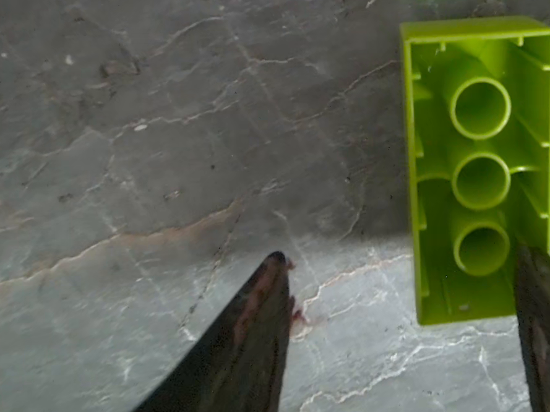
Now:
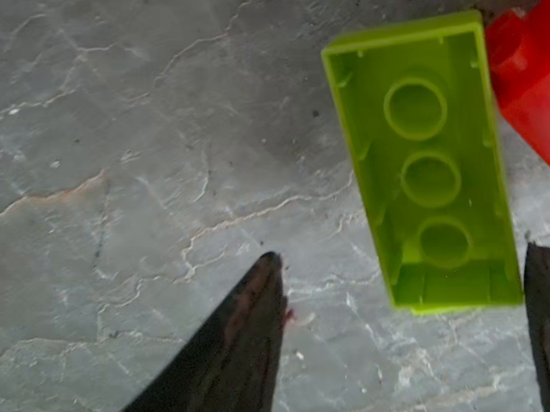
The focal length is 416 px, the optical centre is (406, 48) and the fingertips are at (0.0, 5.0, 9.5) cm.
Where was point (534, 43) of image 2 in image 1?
out of view
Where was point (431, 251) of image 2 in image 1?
out of view
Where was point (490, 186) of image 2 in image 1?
out of view
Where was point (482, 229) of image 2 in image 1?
out of view
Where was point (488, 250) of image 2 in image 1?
out of view
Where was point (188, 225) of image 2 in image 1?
[320, 270]
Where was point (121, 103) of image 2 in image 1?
[282, 124]
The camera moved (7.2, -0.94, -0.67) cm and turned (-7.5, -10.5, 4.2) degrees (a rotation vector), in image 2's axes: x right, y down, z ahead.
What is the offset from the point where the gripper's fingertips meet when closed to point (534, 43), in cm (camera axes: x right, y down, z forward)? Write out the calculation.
In image 1: out of view, so can't triangulate
Depth: about 8.0 cm
Right of the camera = (x - centre x) * depth / focal length = (534 - 406) * 8.0 / 416 = 2.5 cm
Down from the camera = (y - centre y) * depth / focal length = (43 - 48) * 8.0 / 416 = -0.1 cm
From the fingertips = (right, down, depth) - fingertips = (2.5, -0.1, 8.0) - (0.0, 5.0, 9.5) = (2.5, -5.1, -1.5) cm
If I closed now, would that point be between the fingertips? no
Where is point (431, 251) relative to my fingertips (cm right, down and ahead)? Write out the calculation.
In image 1: out of view, so can't triangulate
Depth: about 10.2 cm
Right of the camera: about 0.6 cm
Down from the camera: about 4.7 cm
From the fingertips = (right, down, depth) - fingertips = (0.6, 4.7, 10.2) - (0.0, 5.0, 9.5) = (0.6, -0.3, 0.7) cm
If I closed now, would that point be between the fingertips? maybe
